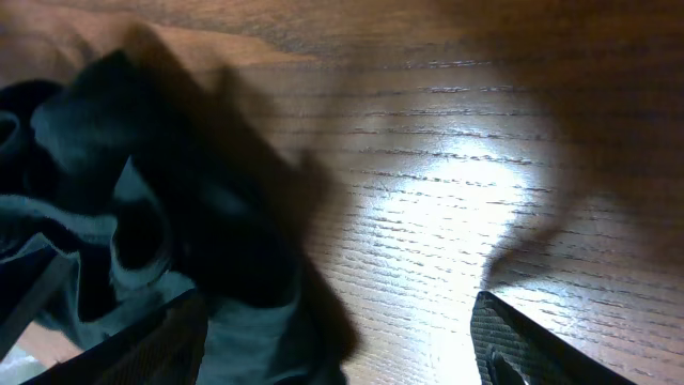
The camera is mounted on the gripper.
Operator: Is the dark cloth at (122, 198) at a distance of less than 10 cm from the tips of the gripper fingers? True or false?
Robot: true
